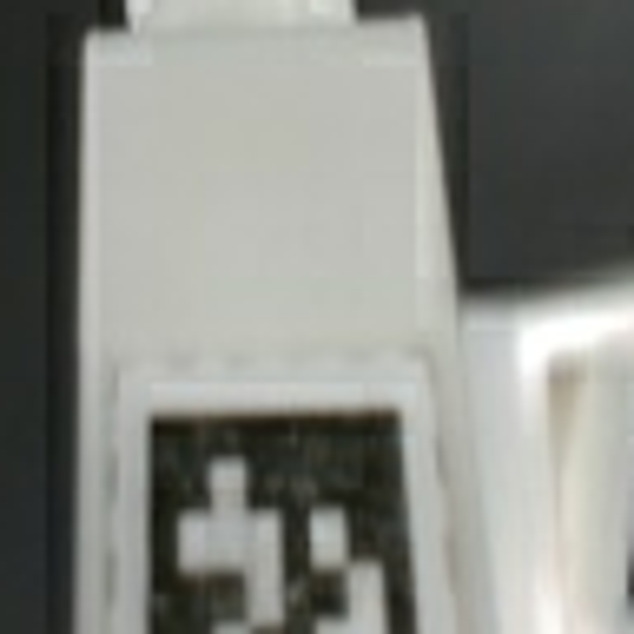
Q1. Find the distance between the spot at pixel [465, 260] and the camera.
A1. ~248mm

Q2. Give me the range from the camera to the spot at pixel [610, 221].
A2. ~256mm

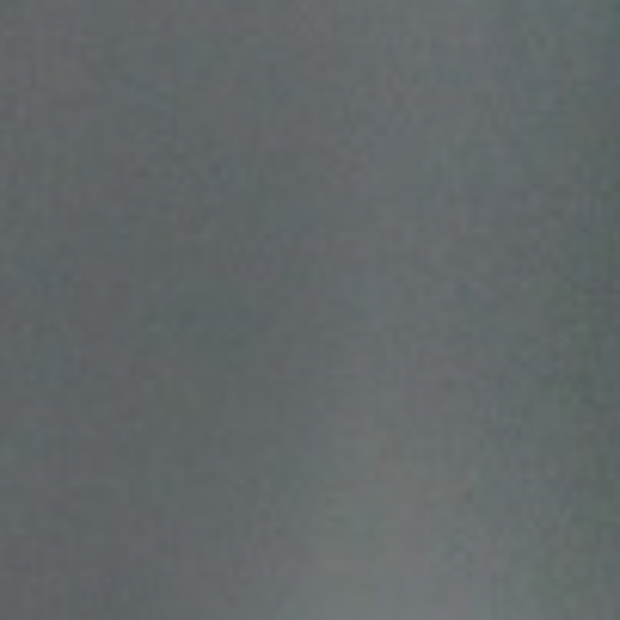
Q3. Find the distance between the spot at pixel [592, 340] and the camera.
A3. ~160mm

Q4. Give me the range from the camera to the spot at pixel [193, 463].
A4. ~149mm

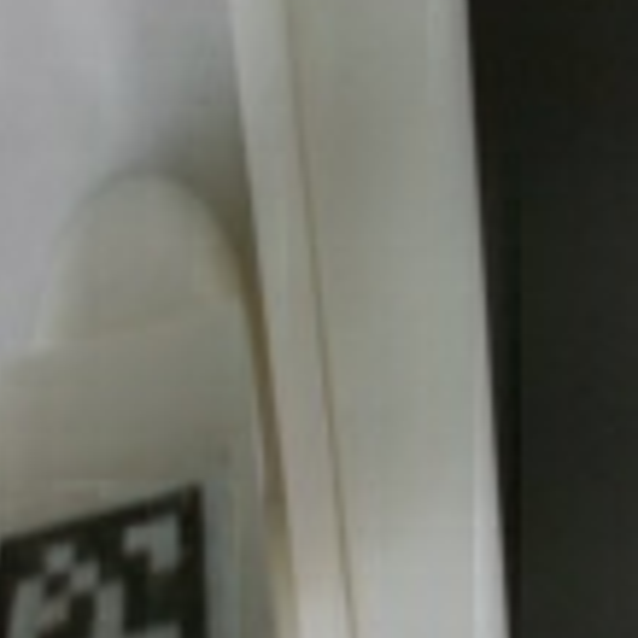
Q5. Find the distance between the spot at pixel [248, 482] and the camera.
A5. ~79mm

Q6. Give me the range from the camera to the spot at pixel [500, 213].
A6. ~150mm

